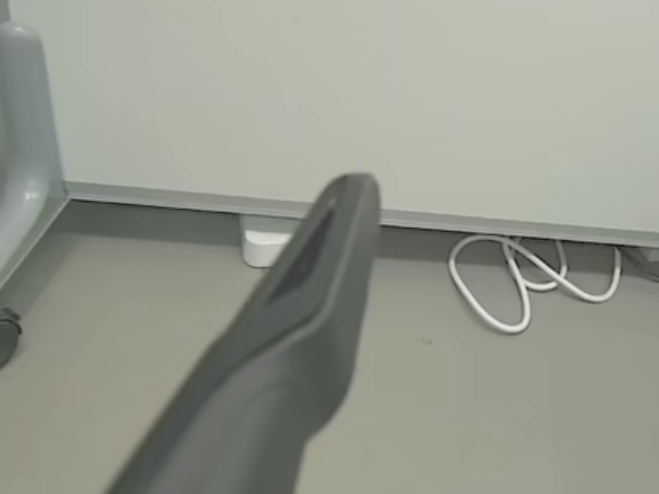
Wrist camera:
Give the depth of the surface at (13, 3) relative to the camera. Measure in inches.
about 29 in
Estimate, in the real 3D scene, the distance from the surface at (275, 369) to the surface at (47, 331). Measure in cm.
about 75 cm
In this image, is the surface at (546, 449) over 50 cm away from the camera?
yes
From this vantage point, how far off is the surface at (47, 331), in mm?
about 795 mm
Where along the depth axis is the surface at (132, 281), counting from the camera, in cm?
about 85 cm
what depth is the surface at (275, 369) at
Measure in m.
about 0.08 m
